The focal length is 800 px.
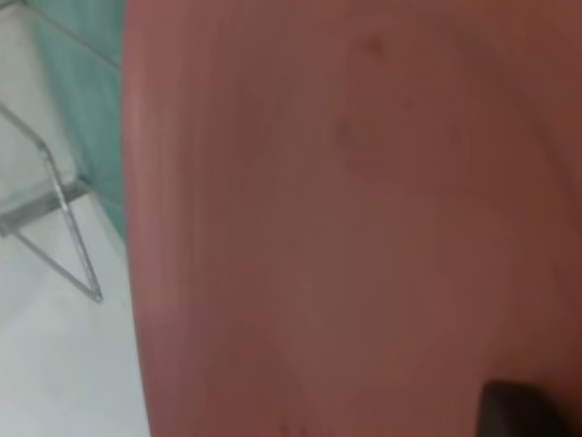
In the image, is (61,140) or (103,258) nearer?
(61,140)

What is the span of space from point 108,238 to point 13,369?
7.4 centimetres

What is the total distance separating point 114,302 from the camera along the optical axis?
38.5 centimetres

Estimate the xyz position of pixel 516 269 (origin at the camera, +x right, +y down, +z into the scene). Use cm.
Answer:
(4.1, 1.0, 15.1)

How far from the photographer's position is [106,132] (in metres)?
0.326

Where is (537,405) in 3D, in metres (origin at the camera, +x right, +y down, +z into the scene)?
(0.035, 0.027, 0.115)

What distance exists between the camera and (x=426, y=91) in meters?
0.161

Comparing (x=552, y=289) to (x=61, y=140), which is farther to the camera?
(x=61, y=140)

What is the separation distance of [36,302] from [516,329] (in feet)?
0.852

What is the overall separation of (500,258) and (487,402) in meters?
0.038

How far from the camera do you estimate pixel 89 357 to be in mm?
387

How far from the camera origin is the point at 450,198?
0.163 m

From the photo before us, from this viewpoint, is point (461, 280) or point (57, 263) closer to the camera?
point (461, 280)

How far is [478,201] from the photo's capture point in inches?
6.14

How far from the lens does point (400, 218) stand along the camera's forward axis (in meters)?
0.178

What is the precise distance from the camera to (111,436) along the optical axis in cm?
41.3

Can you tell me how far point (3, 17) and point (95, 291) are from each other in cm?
13.2

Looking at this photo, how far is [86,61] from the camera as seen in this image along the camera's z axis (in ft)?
1.016

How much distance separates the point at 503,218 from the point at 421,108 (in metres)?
0.028

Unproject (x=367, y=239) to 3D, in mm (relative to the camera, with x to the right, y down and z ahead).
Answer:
(18, 5, 190)

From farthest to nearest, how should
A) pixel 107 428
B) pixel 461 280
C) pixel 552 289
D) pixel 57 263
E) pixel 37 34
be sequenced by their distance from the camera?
pixel 107 428 → pixel 57 263 → pixel 37 34 → pixel 461 280 → pixel 552 289

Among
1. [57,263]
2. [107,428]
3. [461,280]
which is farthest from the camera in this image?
[107,428]

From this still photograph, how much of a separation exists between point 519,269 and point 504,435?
4.6 centimetres
